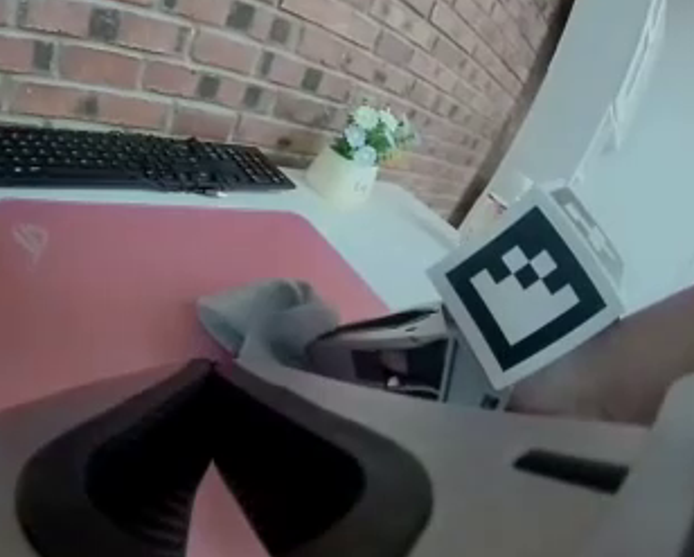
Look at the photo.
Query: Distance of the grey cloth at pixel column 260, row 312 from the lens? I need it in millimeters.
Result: approximately 249 mm
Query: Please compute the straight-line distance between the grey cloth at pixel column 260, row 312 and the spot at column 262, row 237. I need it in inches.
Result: approximately 6.3 in
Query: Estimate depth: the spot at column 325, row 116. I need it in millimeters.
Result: approximately 631 mm
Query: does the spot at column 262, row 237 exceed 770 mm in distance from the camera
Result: no
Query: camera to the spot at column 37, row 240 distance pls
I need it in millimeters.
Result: approximately 199 mm
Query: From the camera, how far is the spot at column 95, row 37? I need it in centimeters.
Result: approximately 26.5 cm
